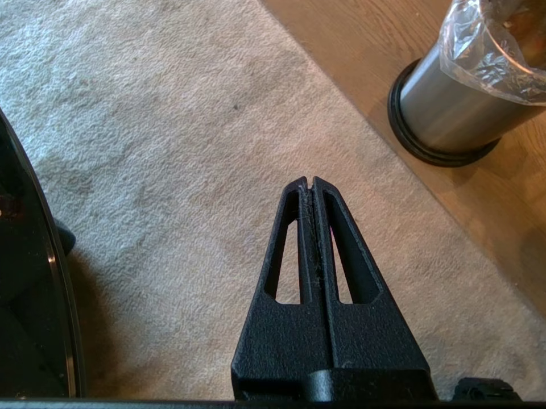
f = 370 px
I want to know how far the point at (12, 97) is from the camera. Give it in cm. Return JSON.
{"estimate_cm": 75.1}

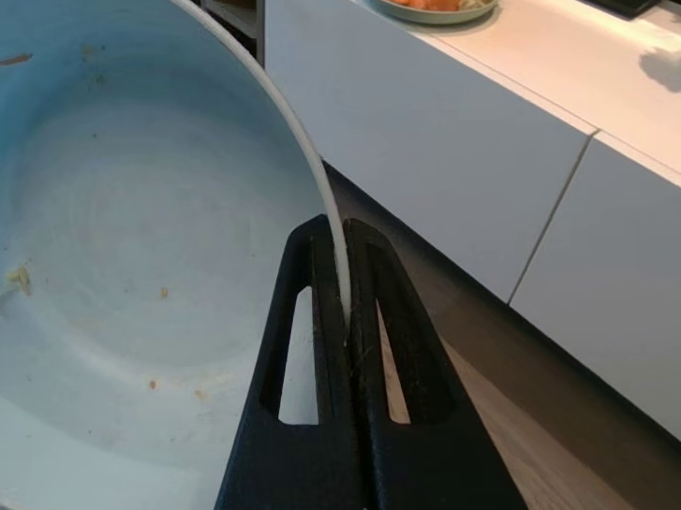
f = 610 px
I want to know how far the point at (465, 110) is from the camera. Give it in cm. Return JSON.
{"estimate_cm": 78.9}

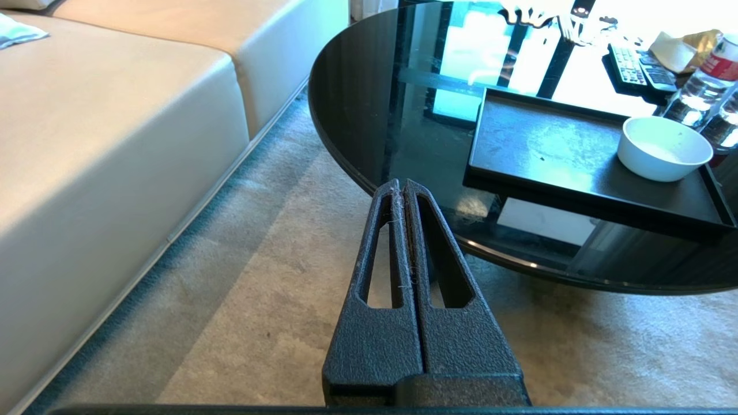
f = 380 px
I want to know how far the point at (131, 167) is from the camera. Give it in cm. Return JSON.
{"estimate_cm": 66.1}

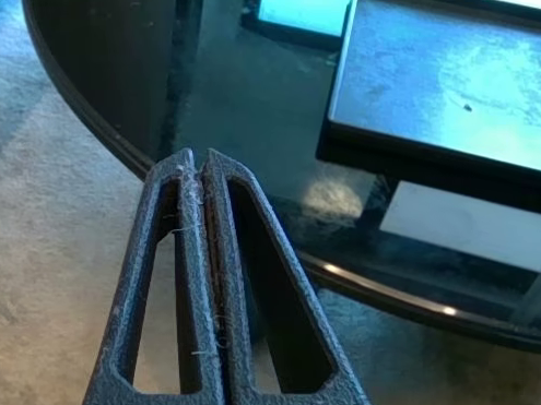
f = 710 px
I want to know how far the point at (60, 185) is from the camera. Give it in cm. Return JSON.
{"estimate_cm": 110.5}

